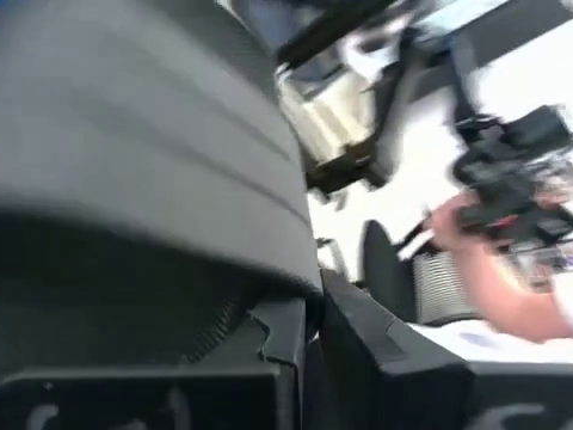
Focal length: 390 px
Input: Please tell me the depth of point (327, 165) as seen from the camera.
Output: 76.2 centimeters
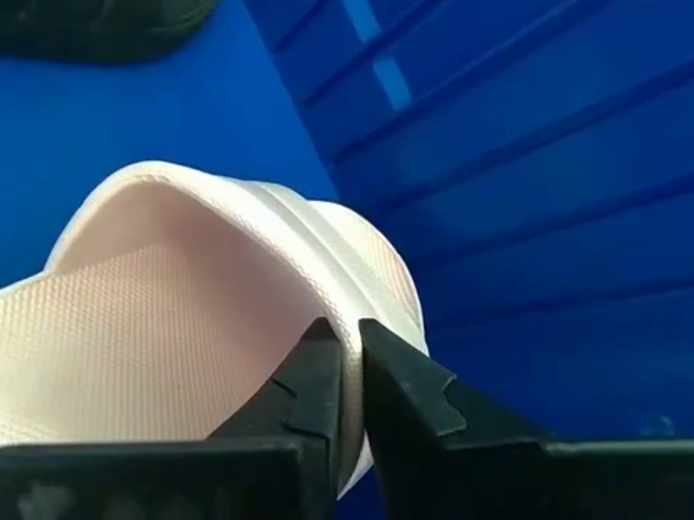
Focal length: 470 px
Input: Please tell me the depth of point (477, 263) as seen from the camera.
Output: 20.3 centimeters
